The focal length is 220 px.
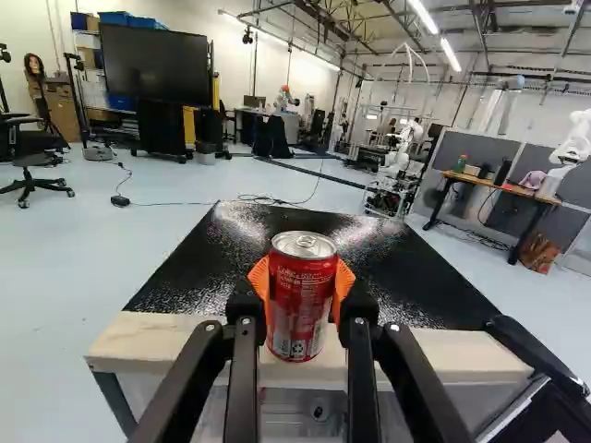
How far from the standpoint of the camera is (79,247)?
1466mm

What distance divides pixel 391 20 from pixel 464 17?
1.77m

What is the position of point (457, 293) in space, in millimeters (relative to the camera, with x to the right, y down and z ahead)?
(230, 93, 332)

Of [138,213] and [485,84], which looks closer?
[138,213]

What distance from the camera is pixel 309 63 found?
7.00 m

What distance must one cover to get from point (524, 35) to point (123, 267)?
31.610 ft

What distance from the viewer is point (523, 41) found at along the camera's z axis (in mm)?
5497

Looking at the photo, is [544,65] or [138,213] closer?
[138,213]

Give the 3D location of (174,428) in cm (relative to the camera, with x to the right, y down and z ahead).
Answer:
(-5.0, 7.5, 8.3)

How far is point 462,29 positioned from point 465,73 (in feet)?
3.67

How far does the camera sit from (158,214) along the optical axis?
2.06m

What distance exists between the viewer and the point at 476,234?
9.801ft

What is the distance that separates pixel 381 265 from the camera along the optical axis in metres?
0.38

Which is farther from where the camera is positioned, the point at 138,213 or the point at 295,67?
the point at 295,67

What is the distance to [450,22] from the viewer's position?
18.275 ft

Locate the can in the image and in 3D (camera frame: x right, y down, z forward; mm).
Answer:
(304, 299), at (0, 52, 171)

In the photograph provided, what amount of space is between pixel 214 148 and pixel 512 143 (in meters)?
4.30

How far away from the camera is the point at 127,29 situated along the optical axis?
2.82m
